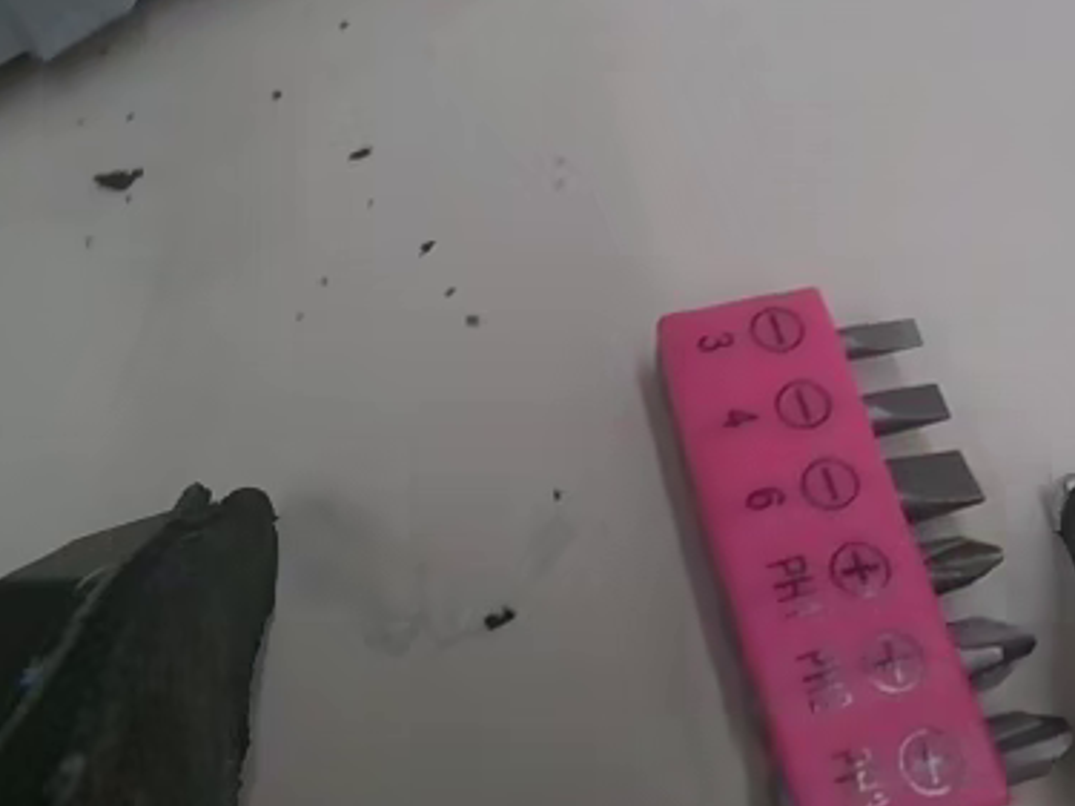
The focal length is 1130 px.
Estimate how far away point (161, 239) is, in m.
0.117
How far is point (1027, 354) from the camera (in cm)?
10.8
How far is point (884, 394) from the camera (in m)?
0.103
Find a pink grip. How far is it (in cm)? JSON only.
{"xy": [884, 750], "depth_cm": 8.3}
